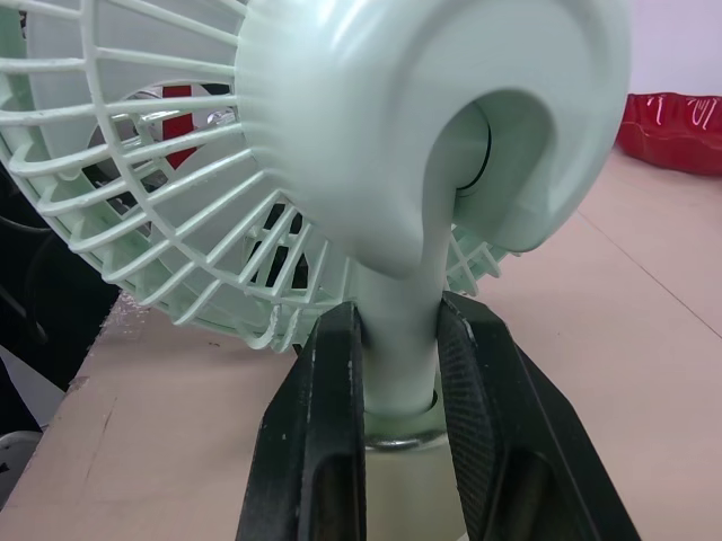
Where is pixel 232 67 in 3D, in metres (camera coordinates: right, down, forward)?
(-0.021, -0.033, 0.071)

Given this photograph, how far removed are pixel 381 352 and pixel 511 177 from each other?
0.145 feet

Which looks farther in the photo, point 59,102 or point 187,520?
point 187,520

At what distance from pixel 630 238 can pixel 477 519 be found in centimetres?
37.4

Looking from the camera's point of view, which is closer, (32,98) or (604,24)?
(604,24)

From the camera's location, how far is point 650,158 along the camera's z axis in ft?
1.608

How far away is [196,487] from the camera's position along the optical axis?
0.195 metres

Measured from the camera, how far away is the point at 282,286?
0.095 metres

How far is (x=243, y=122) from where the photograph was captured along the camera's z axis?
0.068 meters

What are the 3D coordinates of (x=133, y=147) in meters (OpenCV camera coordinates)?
(-0.040, -0.022, 0.078)

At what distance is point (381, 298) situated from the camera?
0.083 meters

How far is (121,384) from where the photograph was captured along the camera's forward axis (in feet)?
0.808

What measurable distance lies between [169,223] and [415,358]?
0.056 meters

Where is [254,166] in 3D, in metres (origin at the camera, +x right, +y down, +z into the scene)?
(-0.020, -0.020, 0.084)

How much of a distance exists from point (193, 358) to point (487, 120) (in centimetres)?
24.2

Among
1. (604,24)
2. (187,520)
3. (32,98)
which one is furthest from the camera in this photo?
(187,520)

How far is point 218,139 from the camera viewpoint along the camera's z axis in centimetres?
7.9

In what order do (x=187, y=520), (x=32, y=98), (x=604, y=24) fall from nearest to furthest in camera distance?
(x=604, y=24), (x=32, y=98), (x=187, y=520)

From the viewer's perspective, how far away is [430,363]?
9.9cm

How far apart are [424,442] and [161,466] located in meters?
0.155

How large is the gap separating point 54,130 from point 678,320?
0.334 m

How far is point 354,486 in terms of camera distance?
0.196 ft

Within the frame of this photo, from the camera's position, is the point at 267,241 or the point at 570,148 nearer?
the point at 570,148
